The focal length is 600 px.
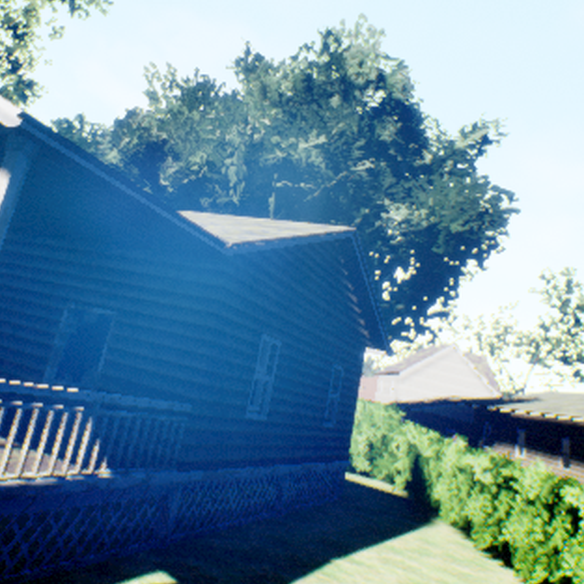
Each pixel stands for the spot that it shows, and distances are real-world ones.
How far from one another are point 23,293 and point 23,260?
73cm

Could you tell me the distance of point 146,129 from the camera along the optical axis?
3364cm

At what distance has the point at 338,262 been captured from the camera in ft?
53.1

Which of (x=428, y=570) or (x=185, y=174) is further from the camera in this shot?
(x=185, y=174)

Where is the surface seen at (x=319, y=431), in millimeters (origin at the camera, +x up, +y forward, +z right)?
(-3395, 16398, 599)

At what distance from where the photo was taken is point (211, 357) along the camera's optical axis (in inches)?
406

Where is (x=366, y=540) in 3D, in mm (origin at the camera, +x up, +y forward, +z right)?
(-5179, 14487, 1487)

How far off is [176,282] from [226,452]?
126 inches

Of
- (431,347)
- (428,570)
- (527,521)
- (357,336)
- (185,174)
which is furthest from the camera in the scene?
(431,347)

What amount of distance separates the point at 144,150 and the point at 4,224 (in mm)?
30910

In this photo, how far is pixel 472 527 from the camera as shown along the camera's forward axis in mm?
17836

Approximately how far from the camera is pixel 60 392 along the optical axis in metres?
7.06

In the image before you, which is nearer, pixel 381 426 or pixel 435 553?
pixel 435 553

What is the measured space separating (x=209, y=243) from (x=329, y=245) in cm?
698

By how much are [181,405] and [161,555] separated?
2054 millimetres

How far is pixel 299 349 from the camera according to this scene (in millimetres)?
14227

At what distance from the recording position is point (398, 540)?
50.7 ft

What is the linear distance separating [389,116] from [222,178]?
44.7ft

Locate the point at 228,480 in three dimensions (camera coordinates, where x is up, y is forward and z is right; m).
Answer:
(-3.36, 11.85, -1.26)

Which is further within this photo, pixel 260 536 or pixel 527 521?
pixel 527 521

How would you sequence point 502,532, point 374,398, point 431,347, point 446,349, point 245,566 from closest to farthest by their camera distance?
point 245,566
point 502,532
point 446,349
point 431,347
point 374,398

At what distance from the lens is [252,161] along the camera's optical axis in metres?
36.6

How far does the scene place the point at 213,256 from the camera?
1027 cm
